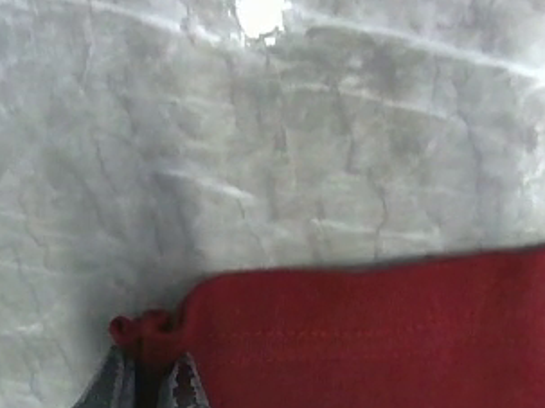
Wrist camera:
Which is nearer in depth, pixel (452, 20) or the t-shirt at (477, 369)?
pixel (452, 20)
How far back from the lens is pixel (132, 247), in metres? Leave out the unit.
0.14
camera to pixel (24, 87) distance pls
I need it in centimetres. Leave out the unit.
13
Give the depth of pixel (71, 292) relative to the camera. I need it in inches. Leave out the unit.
6
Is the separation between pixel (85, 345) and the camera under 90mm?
no
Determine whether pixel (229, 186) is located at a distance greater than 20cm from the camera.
no
